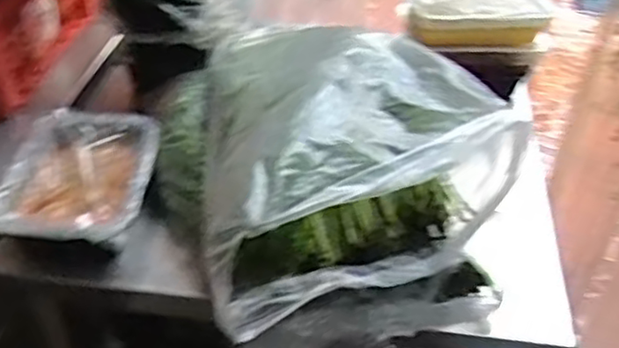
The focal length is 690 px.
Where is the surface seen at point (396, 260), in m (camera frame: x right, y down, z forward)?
(0.080, 0.079, 0.636)

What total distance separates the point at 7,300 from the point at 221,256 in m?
0.468

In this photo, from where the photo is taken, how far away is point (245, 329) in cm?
55.3

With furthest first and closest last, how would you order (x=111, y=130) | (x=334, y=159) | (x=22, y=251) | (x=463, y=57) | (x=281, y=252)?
(x=463, y=57)
(x=111, y=130)
(x=22, y=251)
(x=281, y=252)
(x=334, y=159)

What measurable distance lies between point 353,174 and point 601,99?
23.78 inches

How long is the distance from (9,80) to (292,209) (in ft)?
1.781

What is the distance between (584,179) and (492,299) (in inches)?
20.28

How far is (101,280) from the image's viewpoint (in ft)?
2.333

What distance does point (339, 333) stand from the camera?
66.1 cm

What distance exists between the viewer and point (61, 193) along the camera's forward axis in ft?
2.417

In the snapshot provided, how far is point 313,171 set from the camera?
0.527m

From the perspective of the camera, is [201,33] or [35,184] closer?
[35,184]

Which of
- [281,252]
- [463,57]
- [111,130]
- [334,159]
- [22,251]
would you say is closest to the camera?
[334,159]

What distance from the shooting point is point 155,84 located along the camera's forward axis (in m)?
0.955

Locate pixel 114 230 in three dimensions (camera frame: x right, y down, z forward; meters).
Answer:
(-0.188, 0.054, 0.674)

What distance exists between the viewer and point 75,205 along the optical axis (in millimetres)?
726

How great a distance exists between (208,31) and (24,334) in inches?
17.06

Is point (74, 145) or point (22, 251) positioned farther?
point (74, 145)

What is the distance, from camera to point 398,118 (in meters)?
0.637

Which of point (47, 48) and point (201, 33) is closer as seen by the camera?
point (201, 33)

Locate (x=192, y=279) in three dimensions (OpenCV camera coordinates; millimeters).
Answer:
(-117, 106, 699)

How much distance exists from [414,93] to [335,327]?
23.4cm

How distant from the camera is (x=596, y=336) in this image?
1473 mm
